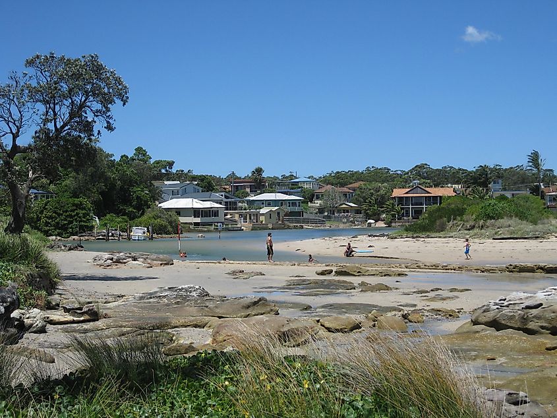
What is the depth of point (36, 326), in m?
11.14
